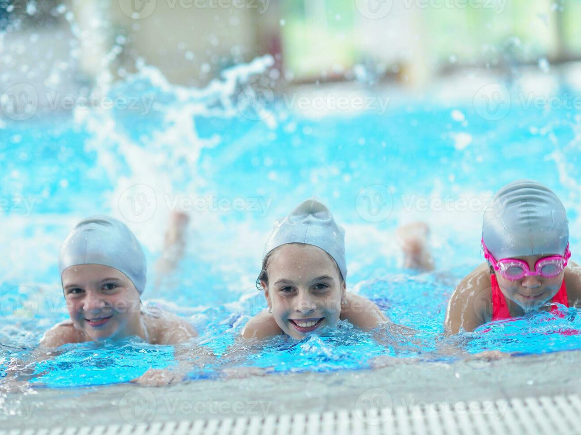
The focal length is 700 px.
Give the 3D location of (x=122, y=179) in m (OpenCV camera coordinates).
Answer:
(-2.16, -0.49, 8.98)

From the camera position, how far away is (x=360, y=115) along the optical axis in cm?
1127

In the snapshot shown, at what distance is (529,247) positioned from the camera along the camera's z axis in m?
3.09

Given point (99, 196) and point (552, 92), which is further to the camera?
point (552, 92)

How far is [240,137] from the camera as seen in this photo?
1021 cm

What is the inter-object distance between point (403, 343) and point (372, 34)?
1633cm

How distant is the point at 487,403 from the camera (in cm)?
243

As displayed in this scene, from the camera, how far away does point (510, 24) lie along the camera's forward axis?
62.8 feet

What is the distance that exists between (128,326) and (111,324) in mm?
130

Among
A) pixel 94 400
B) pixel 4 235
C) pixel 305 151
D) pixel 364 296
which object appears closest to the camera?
pixel 94 400

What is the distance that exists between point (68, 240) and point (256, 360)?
3.95 ft

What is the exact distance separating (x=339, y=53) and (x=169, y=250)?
14194 mm

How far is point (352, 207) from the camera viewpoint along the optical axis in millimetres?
7911

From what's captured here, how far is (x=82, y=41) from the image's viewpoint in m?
16.7

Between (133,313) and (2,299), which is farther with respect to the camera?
(2,299)

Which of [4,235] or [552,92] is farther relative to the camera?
[552,92]

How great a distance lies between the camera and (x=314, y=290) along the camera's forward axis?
3305 millimetres

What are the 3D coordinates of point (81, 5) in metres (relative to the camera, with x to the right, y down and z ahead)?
(-4.80, -4.88, 15.97)

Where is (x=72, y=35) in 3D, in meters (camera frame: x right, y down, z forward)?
(-5.09, -4.25, 16.23)

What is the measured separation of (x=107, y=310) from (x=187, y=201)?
458cm

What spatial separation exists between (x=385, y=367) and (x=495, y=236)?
33.5 inches

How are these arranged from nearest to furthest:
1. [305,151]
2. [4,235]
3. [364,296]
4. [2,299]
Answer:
[364,296], [2,299], [4,235], [305,151]

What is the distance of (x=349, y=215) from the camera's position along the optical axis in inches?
301
